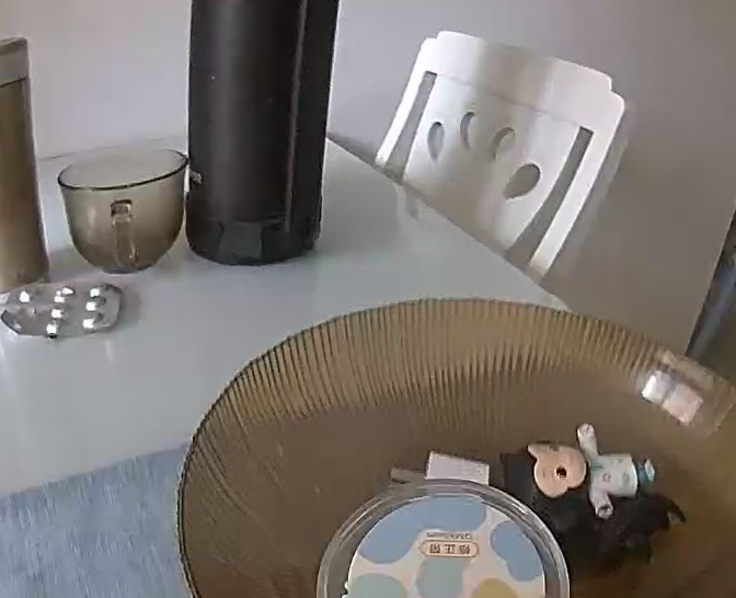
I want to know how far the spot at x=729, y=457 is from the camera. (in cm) about 27.6 cm
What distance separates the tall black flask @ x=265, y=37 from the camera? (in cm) about 43.8 cm
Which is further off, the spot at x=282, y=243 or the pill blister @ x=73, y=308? the spot at x=282, y=243
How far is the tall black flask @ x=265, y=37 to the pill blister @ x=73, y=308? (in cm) about 22.8 cm
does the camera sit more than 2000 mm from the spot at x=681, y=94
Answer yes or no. no
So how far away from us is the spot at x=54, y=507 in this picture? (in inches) about 11.3 in
